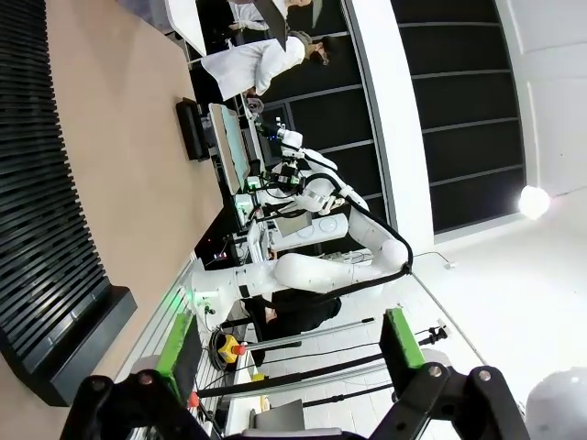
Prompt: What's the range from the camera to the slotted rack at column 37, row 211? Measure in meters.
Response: 0.246m from the camera.

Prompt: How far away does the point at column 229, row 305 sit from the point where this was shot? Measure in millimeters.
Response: 1068mm, roughly.

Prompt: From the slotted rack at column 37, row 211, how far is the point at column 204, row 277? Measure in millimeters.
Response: Around 822mm.

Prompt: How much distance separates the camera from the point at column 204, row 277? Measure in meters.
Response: That's 1.047m.

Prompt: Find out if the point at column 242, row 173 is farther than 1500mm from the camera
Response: yep

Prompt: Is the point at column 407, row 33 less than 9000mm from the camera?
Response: yep

